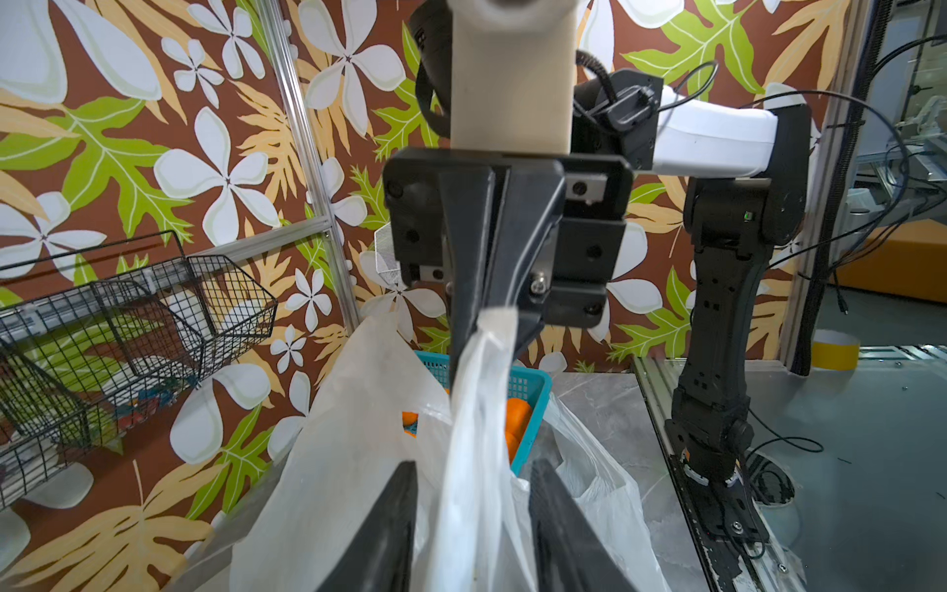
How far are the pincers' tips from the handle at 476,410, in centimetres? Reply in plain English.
The distance separating the handle at 476,410 from the fingertips is 3.2cm.
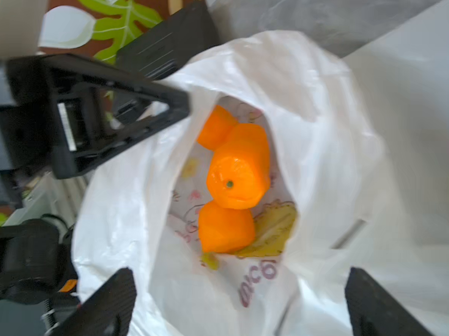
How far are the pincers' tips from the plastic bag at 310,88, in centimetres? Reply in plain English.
The distance separating the plastic bag at 310,88 from the fingertips is 12.7cm.
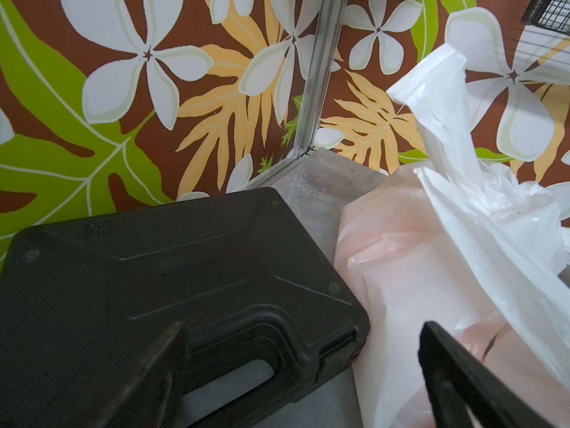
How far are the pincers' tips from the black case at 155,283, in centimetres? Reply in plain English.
The distance separating the black case at 155,283 from the fingertips is 14.3cm.
